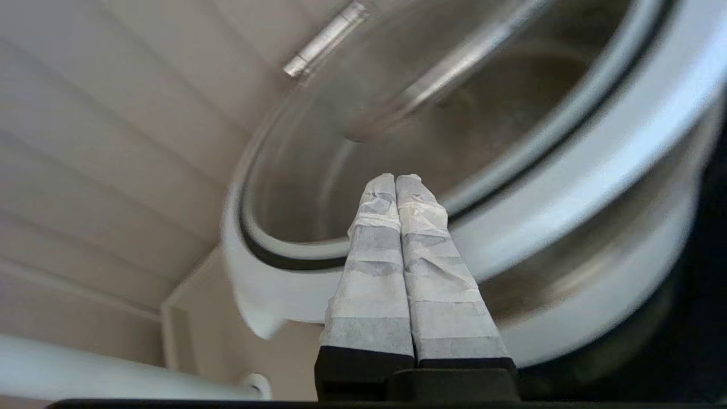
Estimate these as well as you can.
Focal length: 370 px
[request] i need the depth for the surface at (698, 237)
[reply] 23.5 centimeters
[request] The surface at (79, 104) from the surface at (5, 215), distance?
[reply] 14.4 centimeters
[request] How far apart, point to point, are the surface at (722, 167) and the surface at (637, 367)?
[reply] 14.8 centimeters
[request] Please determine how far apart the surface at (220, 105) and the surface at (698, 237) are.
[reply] 45.2 centimeters
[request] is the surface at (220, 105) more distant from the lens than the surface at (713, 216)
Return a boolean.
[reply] True
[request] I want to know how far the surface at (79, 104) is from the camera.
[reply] 36.5 centimeters
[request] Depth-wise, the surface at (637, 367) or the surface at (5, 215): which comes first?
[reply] The surface at (637, 367)
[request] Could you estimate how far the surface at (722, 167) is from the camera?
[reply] 24.6 centimeters
